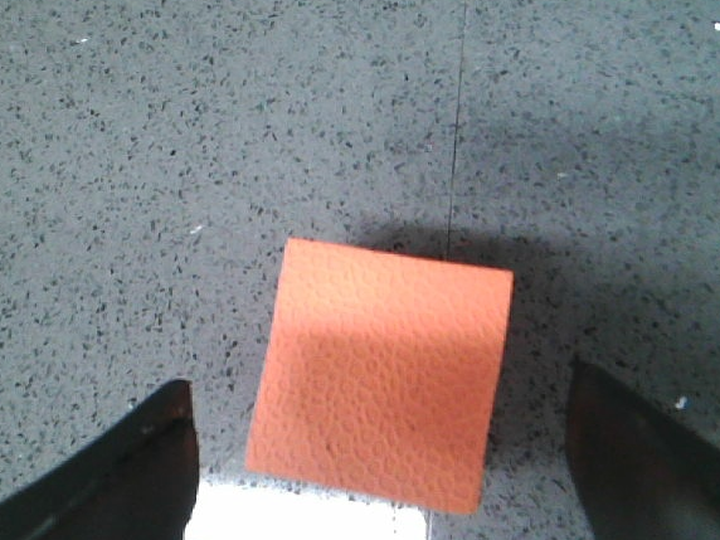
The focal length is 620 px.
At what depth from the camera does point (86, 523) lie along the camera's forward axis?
0.248 feet

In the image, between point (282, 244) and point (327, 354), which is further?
point (282, 244)

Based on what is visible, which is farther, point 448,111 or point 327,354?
point 448,111

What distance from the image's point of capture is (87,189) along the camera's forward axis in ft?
0.802

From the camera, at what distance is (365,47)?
238 mm

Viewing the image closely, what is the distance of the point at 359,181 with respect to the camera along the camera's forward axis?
23.0cm

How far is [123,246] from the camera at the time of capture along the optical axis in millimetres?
239

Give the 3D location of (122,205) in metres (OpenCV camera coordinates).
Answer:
(-0.092, -0.025, 0.241)

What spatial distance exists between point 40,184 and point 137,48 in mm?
66

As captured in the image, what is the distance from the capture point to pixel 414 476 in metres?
0.154

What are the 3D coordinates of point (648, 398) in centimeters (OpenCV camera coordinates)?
(9.5, 4.2, 20.6)

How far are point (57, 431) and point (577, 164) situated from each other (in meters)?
0.211

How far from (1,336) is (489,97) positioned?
204mm

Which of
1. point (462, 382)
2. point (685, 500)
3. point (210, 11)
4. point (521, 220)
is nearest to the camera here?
point (685, 500)

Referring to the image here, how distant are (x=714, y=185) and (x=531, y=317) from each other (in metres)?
0.078

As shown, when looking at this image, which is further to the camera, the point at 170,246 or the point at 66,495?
the point at 170,246

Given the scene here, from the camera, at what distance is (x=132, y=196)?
0.242m

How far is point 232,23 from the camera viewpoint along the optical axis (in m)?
0.247

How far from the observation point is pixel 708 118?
8.54 inches

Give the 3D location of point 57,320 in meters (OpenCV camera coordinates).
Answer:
(-0.114, 0.019, 0.238)

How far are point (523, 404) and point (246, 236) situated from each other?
0.381 feet

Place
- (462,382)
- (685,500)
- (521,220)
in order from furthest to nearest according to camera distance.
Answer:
1. (521,220)
2. (462,382)
3. (685,500)

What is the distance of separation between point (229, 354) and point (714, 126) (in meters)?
0.190
